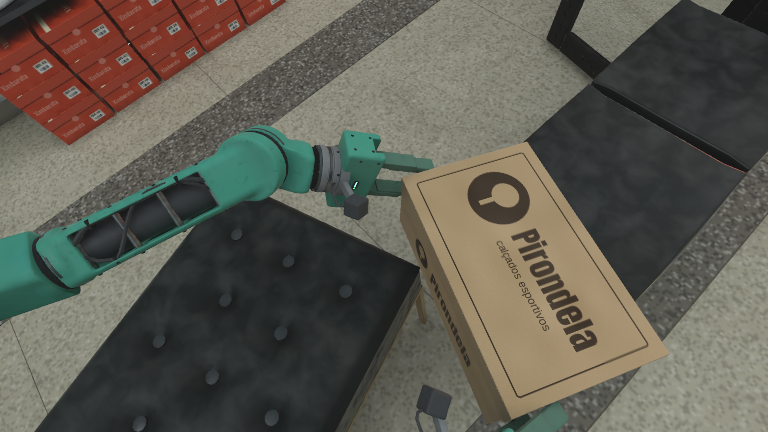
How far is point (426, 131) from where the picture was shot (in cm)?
137.4

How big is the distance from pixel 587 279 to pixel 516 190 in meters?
0.146

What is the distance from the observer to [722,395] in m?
0.938

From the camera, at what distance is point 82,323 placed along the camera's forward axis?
1213mm

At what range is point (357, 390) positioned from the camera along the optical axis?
662 millimetres

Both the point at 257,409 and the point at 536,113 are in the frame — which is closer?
the point at 257,409

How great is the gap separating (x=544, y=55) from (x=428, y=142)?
1.788 feet

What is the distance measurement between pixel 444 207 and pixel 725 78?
0.702 metres

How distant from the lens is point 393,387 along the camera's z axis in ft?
3.380

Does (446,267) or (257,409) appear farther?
(257,409)

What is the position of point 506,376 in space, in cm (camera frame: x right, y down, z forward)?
(13.3, 17.5, 44.9)

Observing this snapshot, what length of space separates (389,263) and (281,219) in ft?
0.741

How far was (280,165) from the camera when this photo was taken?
1.634 feet

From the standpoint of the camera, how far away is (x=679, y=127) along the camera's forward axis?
78.5 centimetres

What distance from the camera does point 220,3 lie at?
1591mm

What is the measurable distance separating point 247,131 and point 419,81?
107.9 cm

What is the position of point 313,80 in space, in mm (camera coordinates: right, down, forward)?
(-264, -507, 1545)

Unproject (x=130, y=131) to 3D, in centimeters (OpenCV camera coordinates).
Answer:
(-94.7, -31.6, 154.2)

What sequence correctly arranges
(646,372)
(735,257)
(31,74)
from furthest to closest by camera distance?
(31,74) → (735,257) → (646,372)

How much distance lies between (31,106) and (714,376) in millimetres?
2131

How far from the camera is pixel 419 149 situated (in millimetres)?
1345

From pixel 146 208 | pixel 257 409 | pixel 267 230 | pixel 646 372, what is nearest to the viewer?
pixel 146 208
